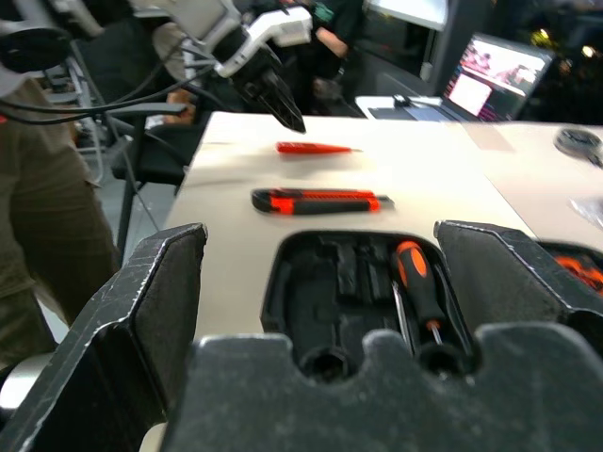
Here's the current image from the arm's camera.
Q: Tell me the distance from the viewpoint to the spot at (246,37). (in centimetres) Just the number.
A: 38.5
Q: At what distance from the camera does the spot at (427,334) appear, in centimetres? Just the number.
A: 24.5
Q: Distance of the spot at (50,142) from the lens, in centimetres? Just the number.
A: 55.4
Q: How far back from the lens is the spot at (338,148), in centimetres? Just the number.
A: 49.9
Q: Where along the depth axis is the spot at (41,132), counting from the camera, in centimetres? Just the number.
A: 53.5
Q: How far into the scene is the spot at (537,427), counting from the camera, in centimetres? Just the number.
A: 4.0
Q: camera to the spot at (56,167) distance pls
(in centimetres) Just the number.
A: 57.8
